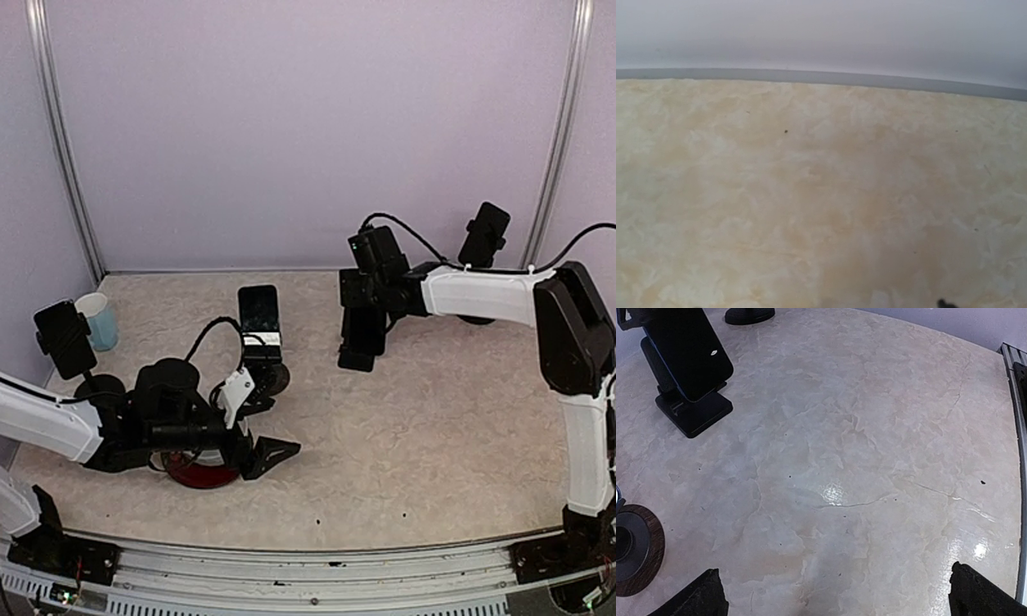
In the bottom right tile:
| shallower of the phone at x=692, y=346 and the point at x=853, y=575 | The point at x=853, y=575. |
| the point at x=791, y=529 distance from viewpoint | 22.6 cm. |
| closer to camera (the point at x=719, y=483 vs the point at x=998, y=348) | The point at x=719, y=483. |
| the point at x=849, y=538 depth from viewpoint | 22.1 cm. |
